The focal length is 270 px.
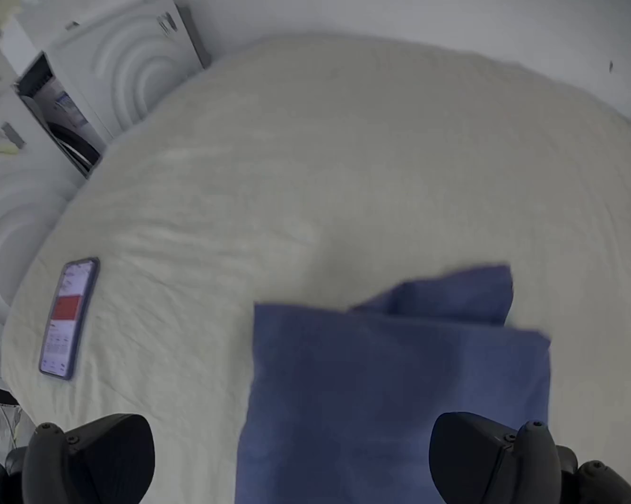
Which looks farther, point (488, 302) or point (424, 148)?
point (424, 148)

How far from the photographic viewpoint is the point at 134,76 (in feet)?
1.844

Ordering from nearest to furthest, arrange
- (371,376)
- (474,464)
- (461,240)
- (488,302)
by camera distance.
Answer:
(474,464), (371,376), (488,302), (461,240)

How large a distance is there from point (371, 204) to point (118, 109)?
736 millimetres

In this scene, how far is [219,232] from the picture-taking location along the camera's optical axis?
284 mm

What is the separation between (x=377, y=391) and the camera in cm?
17.4

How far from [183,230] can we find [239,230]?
0.250 ft

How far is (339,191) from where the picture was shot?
0.295m

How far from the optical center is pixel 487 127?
1.158ft

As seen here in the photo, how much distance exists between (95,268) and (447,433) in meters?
0.413

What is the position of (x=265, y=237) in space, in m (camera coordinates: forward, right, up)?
(0.273, -0.051, 0.015)

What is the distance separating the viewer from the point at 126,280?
26.9 cm

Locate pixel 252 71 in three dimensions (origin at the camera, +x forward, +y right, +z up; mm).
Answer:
(554, -140, 447)

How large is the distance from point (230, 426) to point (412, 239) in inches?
9.30

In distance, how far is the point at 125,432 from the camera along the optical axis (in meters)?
0.055

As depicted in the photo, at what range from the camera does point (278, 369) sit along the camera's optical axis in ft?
0.624

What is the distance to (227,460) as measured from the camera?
0.537 ft

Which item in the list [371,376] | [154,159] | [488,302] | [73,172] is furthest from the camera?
[73,172]

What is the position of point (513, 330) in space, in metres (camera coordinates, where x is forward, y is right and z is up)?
(0.185, 0.173, -0.060)

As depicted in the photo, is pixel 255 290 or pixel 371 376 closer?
pixel 371 376

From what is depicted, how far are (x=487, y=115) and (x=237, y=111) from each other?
1.437 ft

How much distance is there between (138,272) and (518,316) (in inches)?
16.04

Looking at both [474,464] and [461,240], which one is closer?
[474,464]
